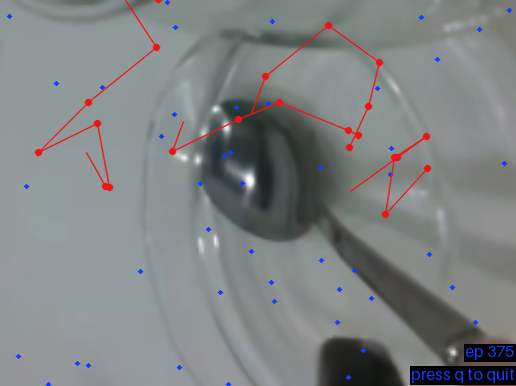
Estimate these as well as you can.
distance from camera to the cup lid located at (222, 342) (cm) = 23.1
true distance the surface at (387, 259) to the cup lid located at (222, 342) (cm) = 5.4
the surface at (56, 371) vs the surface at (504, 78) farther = surface at (56, 371)
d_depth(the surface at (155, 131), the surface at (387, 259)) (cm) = 4.8
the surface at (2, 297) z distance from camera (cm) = 30.8
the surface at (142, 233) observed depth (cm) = 24.9
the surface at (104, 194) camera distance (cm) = 26.0
